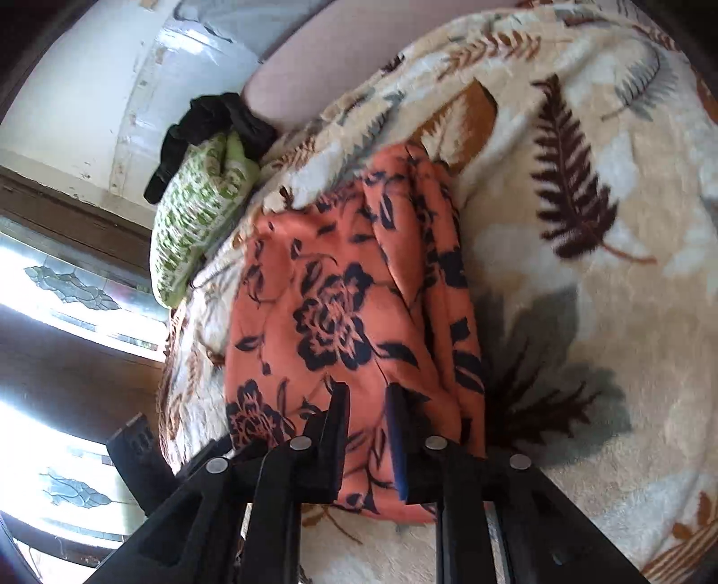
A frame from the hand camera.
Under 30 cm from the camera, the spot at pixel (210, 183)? no
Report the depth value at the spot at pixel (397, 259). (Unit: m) Roughly 0.147 m from the viewpoint.
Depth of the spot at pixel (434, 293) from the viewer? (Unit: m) I'd estimate 0.143 m.
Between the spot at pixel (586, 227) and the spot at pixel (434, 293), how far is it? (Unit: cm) About 11.0 cm apart.
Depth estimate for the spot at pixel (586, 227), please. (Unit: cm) Close to 12.2 cm.
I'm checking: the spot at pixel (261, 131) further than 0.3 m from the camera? yes
